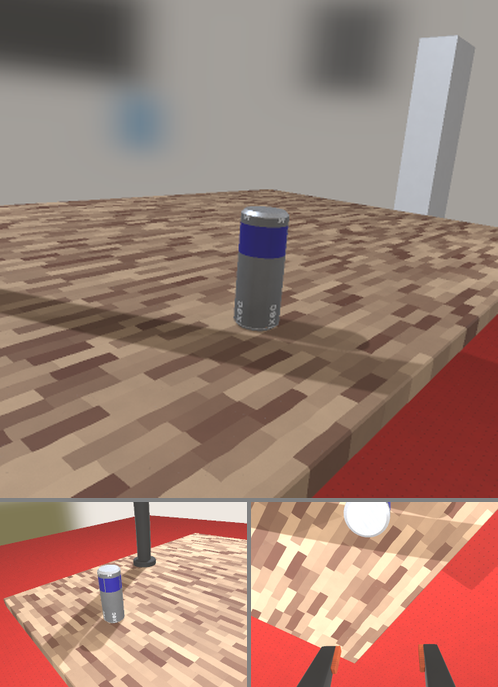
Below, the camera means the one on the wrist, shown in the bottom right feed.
* **the can at pixel column 369, row 503 camera depth (metres):** 0.33
* **spatial distance the can at pixel column 369, row 503 to the point at column 471, row 563 (metres):** 1.01
* **shallower of the point at column 416, row 575 and the point at column 471, row 563:** point at column 416, row 575
